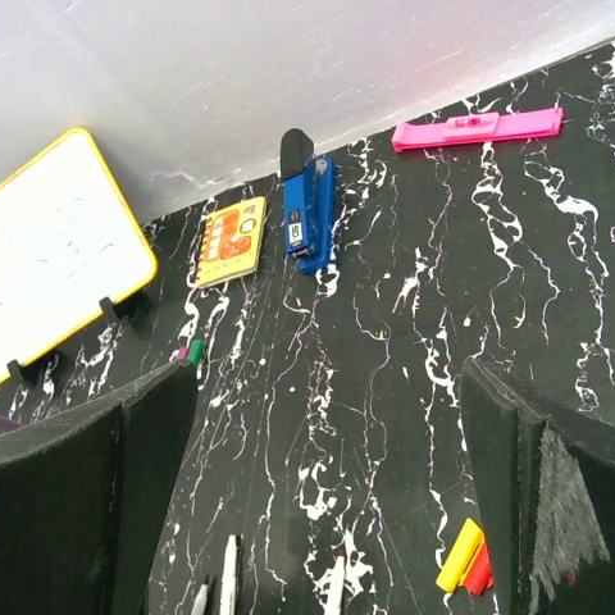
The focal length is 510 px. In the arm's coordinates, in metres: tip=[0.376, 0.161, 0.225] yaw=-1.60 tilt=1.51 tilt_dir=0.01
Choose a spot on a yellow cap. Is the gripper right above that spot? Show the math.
Yellow cap: pixel (469, 543)
Where the gripper would land: (507, 515)
Error right in the picture ~ -0.023 m
Error up in the picture ~ -0.015 m
Picture right, in the arm's axes = (cos(yaw), sin(yaw)) = (cos(-1.60), sin(-1.60)) = (-0.029, -1.000)
Picture up, in the arm's axes = (-sin(yaw), cos(yaw)) = (1.000, -0.029)
Move = error right * picture right + error up * picture up = -0.023 * (-0.029, -1.000) + (-0.015) * (1.000, -0.029) = (-0.014, 0.023) m
Goal = tip + move = (0.376, 0.161) + (-0.014, 0.023) = (0.362, 0.184) m
Distance to move = sqrt((-0.014)**2 + 0.023**2) = 0.027 m
Lined up (within 0.02 m)? 0.027 >= 0.02, so no
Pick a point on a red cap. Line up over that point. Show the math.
Red cap: pixel (479, 577)
Where the gripper would land: (507, 515)
Error right in the picture ~ -0.020 m
Error up in the picture ~ -0.033 m
Picture right, in the arm's axes = (cos(yaw), sin(yaw)) = (cos(-1.60), sin(-1.60)) = (-0.029, -1.000)
Picture up, in the arm's axes = (-sin(yaw), cos(yaw)) = (1.000, -0.029)
Move = error right * picture right + error up * picture up = -0.020 * (-0.029, -1.000) + (-0.033) * (1.000, -0.029) = (-0.032, 0.021) m
Goal = tip + move = (0.376, 0.161) + (-0.032, 0.021) = (0.344, 0.182) m
Distance to move = sqrt((-0.032)**2 + 0.021**2) = 0.038 m
Lined up before the move (within 0.02 m)? 0.038 >= 0.02, so no
